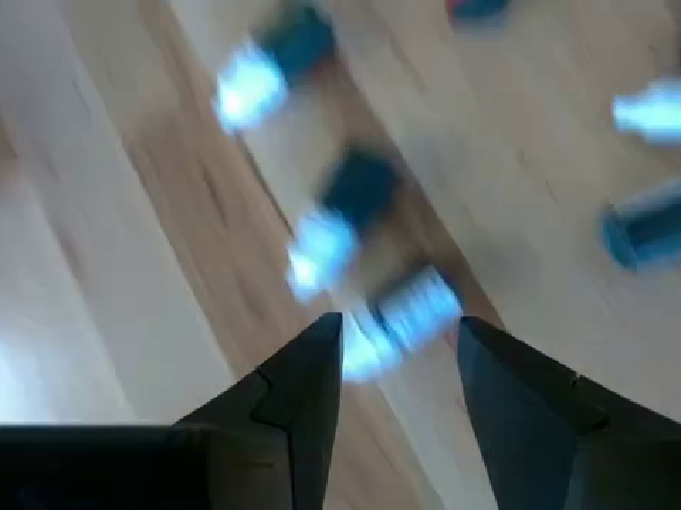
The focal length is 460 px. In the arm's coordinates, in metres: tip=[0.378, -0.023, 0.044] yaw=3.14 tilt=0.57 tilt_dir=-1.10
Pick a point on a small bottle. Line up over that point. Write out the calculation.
Small bottle: pixel (399, 315)
Going straight down, the gripper lands at: (424, 337)
Offset right in the image ≈ -0.006 m
Offset up in the image ≈ 0.006 m
Image right, in the arm's axes = (cos(yaw), sin(yaw)) = (cos(3.14), sin(3.14)) = (-1.000, 0.002)
Image up, in the arm's axes = (-sin(yaw), cos(yaw)) = (-0.002, -1.000)
Move = offset right · image right + offset up · image up = -0.006 · (-1.000, 0.002) + 0.006 · (-0.002, -1.000) = (0.006, -0.006) m
Target = tip + move = (0.378, -0.023) + (0.006, -0.006) = (0.384, -0.029) m
Distance to move = √(0.006² + (-0.006)²) = 0.008 m
Lined up before moving (within 0.02 m)? 0.008 < 0.02, so yes
